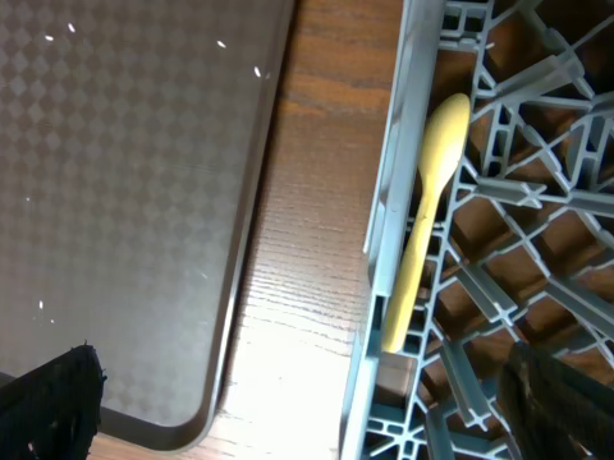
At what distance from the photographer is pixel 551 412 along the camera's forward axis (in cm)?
8.2

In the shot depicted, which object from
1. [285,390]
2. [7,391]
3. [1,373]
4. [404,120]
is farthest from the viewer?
[1,373]

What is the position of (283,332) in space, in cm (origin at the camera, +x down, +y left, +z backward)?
(7.6, 1.8, -30.5)

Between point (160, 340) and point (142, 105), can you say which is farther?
point (160, 340)

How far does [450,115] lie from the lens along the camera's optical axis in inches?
9.01

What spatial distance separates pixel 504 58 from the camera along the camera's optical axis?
0.820 ft

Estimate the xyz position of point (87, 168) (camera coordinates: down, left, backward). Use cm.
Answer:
(-4.7, 16.6, -30.7)

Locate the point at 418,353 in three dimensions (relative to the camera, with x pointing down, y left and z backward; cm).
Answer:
(8.1, -7.3, -27.3)

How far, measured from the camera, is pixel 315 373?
306mm

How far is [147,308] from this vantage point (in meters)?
0.317

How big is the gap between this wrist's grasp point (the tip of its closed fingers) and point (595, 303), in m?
0.183

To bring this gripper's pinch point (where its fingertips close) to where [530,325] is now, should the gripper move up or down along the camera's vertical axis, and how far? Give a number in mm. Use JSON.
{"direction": "down", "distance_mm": 28}

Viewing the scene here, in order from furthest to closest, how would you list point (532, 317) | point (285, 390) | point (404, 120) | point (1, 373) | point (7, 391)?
1. point (1, 373)
2. point (285, 390)
3. point (532, 317)
4. point (404, 120)
5. point (7, 391)

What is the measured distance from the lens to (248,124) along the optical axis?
0.283m

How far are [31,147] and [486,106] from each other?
325 mm

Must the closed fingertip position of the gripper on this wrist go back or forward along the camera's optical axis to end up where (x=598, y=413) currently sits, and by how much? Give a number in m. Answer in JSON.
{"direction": "back", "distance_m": 0.026}

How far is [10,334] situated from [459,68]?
15.79 inches

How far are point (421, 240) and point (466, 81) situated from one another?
3.95 inches

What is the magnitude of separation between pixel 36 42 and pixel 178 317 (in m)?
0.230

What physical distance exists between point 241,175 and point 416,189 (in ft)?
0.388

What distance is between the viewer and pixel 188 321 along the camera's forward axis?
0.313 meters

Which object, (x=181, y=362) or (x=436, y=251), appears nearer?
(x=436, y=251)

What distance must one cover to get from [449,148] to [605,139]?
0.090m

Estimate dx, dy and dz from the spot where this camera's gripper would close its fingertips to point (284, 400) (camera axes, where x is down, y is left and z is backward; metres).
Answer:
(0.095, 0.014, -0.219)

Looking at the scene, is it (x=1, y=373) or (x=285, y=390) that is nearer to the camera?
(x=285, y=390)

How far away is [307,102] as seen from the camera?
27.7 centimetres

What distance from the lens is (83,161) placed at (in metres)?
0.306
